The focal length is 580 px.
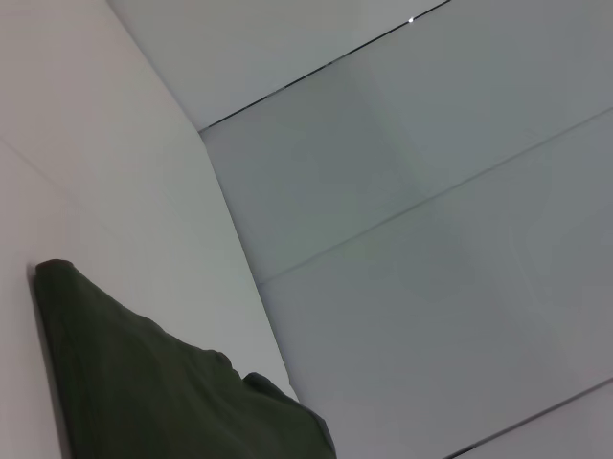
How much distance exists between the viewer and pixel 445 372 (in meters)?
0.886

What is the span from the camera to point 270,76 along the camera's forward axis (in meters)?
1.191

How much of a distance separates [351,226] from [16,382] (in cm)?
80.8

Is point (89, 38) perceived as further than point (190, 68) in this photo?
No

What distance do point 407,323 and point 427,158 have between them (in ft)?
1.050

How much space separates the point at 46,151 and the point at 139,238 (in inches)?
5.21

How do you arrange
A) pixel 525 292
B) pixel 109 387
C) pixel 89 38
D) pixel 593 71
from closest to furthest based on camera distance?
pixel 109 387, pixel 89 38, pixel 525 292, pixel 593 71

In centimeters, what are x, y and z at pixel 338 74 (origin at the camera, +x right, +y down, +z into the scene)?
(7.9, -33.0, 120.7)

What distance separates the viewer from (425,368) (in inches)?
35.31

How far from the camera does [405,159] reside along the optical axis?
108.4 cm

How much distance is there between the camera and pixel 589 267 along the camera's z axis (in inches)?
35.48

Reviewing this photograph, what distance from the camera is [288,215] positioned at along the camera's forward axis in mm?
1100

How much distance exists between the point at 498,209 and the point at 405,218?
0.154 m

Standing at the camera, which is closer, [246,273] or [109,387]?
[109,387]

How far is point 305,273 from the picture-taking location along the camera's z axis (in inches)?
40.78

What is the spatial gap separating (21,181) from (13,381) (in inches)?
6.13

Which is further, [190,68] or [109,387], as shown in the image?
[190,68]

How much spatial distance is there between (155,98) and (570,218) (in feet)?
2.304

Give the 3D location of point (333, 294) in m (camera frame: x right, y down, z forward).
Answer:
(0.058, 0.104, 1.000)

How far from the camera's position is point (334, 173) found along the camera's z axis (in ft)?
3.648

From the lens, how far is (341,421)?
35.26 inches

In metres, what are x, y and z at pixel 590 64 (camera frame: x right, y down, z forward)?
(0.525, -0.307, 1.065)

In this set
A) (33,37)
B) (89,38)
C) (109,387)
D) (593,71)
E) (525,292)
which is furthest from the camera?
(593,71)
